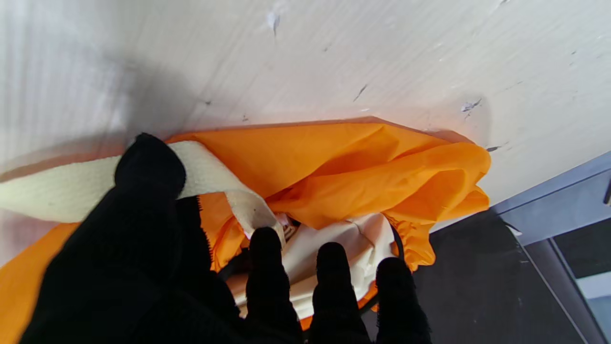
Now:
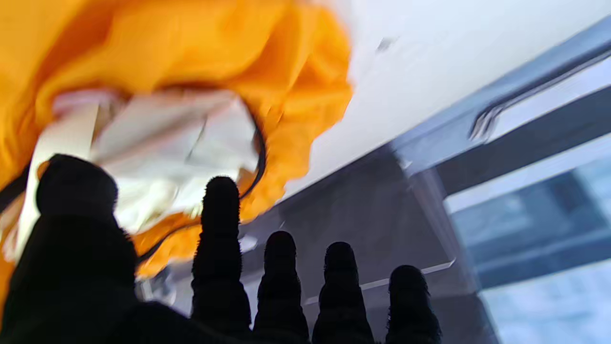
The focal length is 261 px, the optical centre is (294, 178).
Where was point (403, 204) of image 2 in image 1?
[519, 278]
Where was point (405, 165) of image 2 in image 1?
[518, 231]
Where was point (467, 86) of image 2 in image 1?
[595, 150]
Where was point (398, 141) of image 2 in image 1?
[504, 205]
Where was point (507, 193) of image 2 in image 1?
out of view
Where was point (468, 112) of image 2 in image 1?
[599, 174]
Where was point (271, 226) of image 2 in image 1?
hidden
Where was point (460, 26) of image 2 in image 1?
[585, 114]
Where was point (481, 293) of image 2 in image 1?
out of view
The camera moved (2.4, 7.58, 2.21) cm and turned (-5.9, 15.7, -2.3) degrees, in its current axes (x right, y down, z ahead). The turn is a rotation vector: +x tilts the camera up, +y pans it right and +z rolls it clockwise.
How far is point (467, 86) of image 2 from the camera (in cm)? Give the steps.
In image 1: (595, 150)
Lens distortion: too large to triangulate
Depth by eye ≈ 37.8 cm
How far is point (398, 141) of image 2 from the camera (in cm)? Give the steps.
In image 1: (504, 205)
Lens distortion: small
Corrected for the turn = (504, 205) rotated by (5.9, -15.7, 2.3) degrees = (404, 182)
Parallax in y = 182 − 141 = 41 px
Pixels from centre = 182 − 178 = 4 px
Depth = (focal length × move down − pixels from centre × move ahead) / parallax = (261 × 7.58 − 4 × 2.21) / 41 = (1978.38 − 8.84) / 41 = 1969.54 / 41 = 48.0 cm
